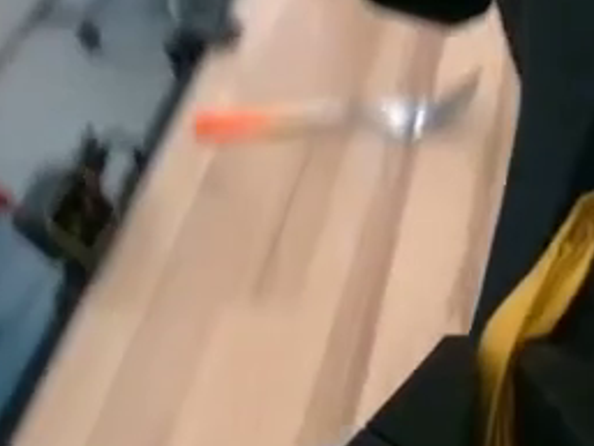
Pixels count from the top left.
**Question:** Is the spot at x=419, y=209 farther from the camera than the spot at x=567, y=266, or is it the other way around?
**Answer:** spot at x=419, y=209

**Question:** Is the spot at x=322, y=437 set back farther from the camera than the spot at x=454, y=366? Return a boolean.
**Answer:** True

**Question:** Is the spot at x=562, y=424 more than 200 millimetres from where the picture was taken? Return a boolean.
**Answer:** False

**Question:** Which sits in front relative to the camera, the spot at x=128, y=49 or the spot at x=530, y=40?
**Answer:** spot at x=530, y=40

